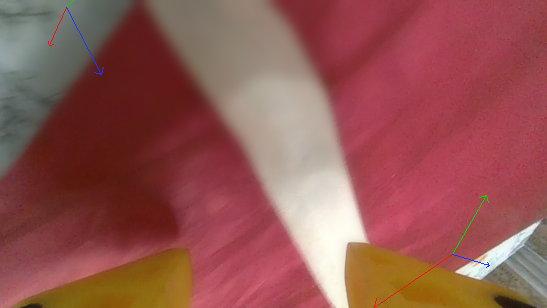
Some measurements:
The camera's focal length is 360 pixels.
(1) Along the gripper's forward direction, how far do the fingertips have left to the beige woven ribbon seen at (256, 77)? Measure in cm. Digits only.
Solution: 1.2
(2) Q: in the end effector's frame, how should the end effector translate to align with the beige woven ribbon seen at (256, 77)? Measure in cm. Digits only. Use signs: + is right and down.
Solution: (-0.2, -4.7)
